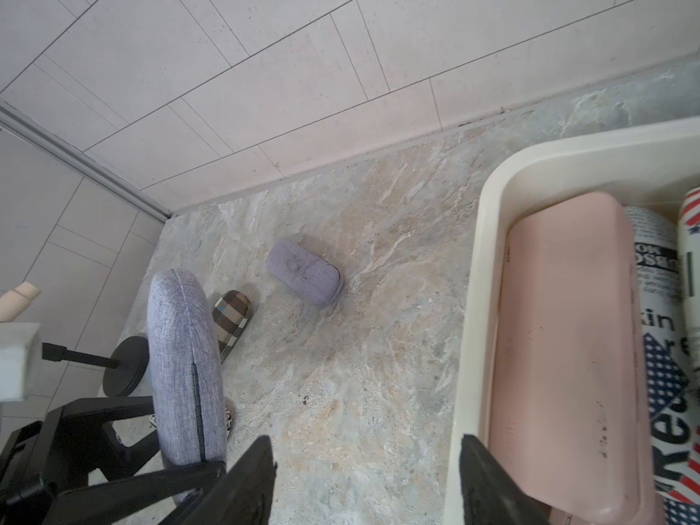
> Given the pink case @ (x=565, y=363) and the spot at (x=268, y=160), return the one closer to the camera.
the pink case @ (x=565, y=363)
> For this image, determine the depth of the spot at (x=334, y=426).
37.4 centimetres
> For this image, determine the depth of the spot at (x=376, y=28).
40.2 centimetres
> Checking: how far is the spot at (x=698, y=61) from my camera right now?
35.6 centimetres
> What's the z-distance of the spot at (x=346, y=128) from the camera?
52.9 centimetres
> How far is the pink case @ (x=565, y=363) located from the spot at (x=346, y=128)?
47.3 centimetres
